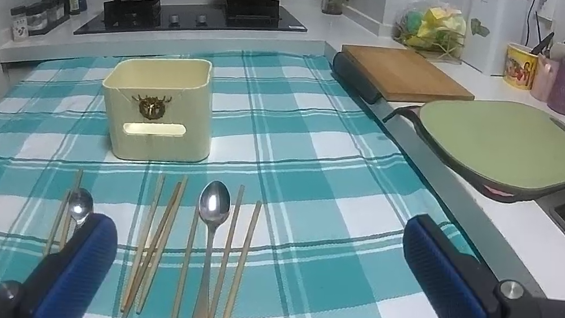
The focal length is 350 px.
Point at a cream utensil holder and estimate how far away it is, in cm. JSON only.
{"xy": [155, 100], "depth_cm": 47.5}
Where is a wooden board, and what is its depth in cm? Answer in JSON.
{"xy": [400, 74], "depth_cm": 69.9}
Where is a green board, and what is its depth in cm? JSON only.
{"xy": [510, 146], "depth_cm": 46.2}
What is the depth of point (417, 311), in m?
0.295
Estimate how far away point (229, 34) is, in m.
0.996
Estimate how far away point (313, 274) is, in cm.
35.0
